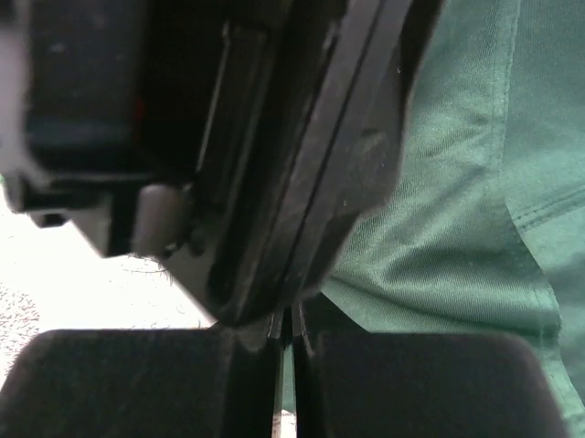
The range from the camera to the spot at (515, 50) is 134 mm.
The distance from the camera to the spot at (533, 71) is 136 mm.
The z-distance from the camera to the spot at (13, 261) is 180 mm.
